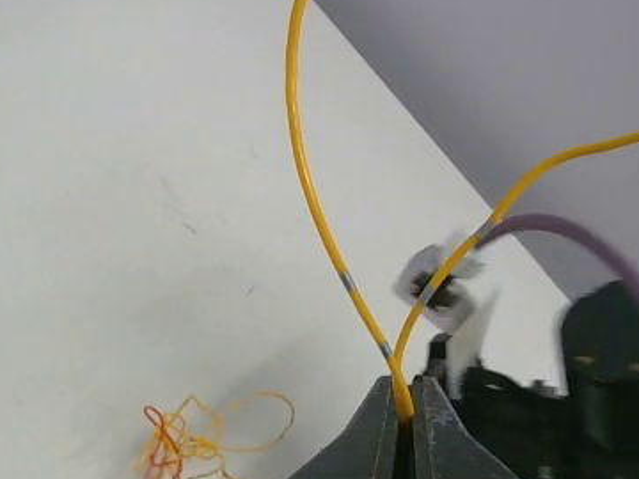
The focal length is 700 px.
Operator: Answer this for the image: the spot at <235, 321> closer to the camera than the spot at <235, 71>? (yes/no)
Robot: Yes.
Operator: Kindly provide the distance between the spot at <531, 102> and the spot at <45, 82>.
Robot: About 44.2 centimeters.
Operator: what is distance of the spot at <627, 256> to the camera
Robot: About 69.9 centimeters.
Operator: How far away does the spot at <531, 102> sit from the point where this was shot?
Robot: About 70.3 centimeters.
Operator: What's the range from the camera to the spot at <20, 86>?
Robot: About 56.9 centimeters.
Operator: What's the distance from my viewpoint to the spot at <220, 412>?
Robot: About 49.7 centimeters.
